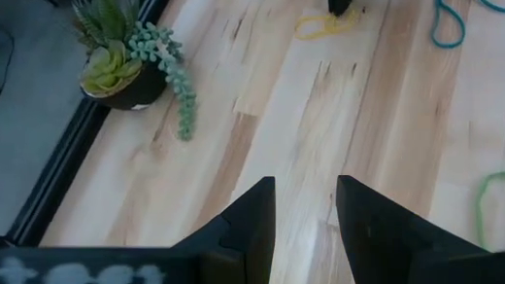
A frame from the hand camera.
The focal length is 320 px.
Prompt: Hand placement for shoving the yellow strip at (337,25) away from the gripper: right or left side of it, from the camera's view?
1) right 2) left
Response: 2

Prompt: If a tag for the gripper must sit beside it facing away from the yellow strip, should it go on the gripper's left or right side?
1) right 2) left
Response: 2

